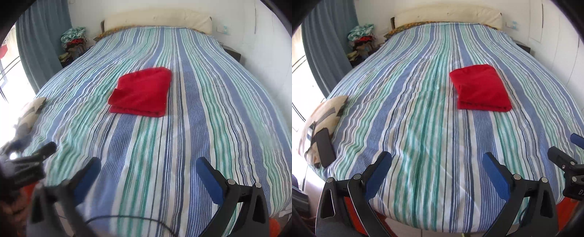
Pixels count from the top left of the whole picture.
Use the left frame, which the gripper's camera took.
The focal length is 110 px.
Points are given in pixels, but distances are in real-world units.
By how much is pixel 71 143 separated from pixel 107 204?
0.691ft

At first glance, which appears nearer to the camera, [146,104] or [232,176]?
[232,176]

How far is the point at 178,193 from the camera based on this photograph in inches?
7.45

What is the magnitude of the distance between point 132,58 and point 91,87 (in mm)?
376

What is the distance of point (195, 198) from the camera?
177 millimetres

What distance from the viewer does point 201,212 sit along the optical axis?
15.4cm

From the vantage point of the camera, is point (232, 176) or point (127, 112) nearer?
point (232, 176)

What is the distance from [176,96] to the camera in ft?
1.211

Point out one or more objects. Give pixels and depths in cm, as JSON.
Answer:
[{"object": "bed", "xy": [209, 127], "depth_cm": 27.5}, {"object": "garment", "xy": [141, 92], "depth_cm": 35.1}]

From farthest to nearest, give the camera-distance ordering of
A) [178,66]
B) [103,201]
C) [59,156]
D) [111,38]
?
[111,38], [178,66], [59,156], [103,201]

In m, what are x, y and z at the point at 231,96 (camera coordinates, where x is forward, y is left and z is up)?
(0.346, -0.332, 0.116)

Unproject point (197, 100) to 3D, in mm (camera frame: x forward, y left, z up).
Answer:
(344, -167, 84)

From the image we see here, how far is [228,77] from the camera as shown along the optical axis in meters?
0.425

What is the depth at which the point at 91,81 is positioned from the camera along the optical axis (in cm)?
50.9

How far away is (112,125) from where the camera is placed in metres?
0.311

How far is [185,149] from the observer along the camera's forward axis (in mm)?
248

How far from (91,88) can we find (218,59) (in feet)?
2.768

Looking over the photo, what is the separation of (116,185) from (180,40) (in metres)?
1.341
